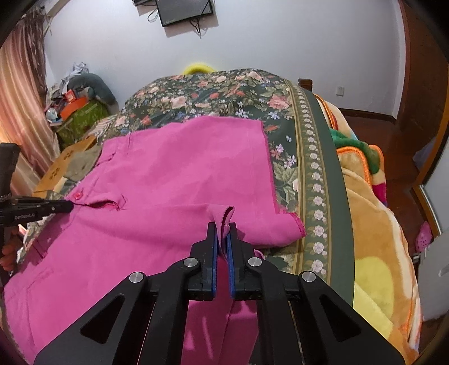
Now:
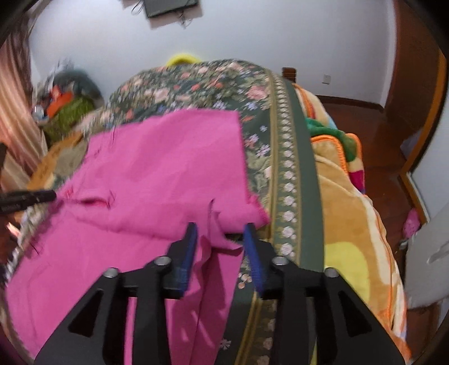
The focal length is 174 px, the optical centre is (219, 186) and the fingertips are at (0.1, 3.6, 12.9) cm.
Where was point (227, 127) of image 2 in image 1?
[251, 136]
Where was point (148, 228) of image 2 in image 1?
[165, 236]
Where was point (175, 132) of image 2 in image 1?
[197, 139]
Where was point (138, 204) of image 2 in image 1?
[155, 210]
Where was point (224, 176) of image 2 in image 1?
[251, 186]
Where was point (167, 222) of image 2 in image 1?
[186, 231]
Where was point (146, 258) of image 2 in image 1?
[165, 264]
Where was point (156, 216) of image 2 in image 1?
[175, 224]
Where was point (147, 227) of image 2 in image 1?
[164, 235]
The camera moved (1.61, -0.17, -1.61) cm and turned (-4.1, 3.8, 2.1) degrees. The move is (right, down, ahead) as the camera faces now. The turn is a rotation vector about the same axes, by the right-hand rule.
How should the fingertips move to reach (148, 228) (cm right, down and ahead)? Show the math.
Same point in image 1: (165, 236)
Lens distortion: small
Corrected for the turn = (165, 236) rotated by (4.1, -3.8, -2.1) degrees = (155, 226)
Disparity in x = 155 - 148 = 7 px, too small to triangulate
Estimated depth ≈ 16.1 cm
Right of the camera ≈ -7.2 cm
Down from the camera ≈ 4.2 cm
From the fingertips = (right, down, depth) - fingertips = (-7.2, 4.2, 16.1) - (0.1, 3.6, 12.9) = (-7.3, 0.6, 3.2) cm
Is that point where the fingertips would close? no
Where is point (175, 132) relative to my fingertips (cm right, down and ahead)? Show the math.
Same point in image 1: (197, 139)
Lens distortion: small
Corrected for the turn = (197, 139) rotated by (4.1, -3.8, -2.1) degrees = (183, 126)
Disparity in x = 183 - 175 = 8 px, too small to triangulate
Estimated depth ≈ 26.1 cm
Right of the camera ≈ -7.0 cm
Down from the camera ≈ -8.4 cm
From the fingertips = (right, down, depth) - fingertips = (-7.0, -8.4, 26.1) - (0.1, 3.6, 12.9) = (-7.1, -12.0, 13.2) cm
Is that point where the fingertips would close? no
